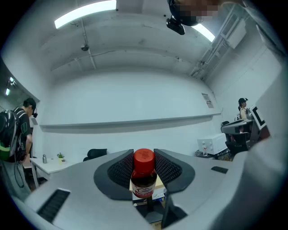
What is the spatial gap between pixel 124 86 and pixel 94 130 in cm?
106.4

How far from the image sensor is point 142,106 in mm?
1221

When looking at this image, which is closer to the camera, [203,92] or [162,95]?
[162,95]

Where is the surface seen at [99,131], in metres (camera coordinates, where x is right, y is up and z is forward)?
(-0.795, -0.283, 1.076)

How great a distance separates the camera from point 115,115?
106.9 centimetres

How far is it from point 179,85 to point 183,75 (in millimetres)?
897

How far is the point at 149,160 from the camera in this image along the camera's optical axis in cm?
9.1

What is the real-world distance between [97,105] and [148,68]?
5.603ft

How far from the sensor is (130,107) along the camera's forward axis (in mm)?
1171

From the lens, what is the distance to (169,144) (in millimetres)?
1180

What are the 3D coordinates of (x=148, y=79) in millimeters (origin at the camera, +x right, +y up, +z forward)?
(94, 917, 1583)

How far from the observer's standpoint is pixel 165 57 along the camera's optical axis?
5.092ft

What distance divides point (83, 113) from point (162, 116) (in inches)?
57.28

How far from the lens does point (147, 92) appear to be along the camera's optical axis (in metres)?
1.388

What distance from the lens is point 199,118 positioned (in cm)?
156.2

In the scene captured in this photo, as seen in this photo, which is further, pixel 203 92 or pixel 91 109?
pixel 203 92

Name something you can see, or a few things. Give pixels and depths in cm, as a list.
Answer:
- small bottle [144, 174]: 8.9 cm

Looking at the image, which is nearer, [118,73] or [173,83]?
[118,73]
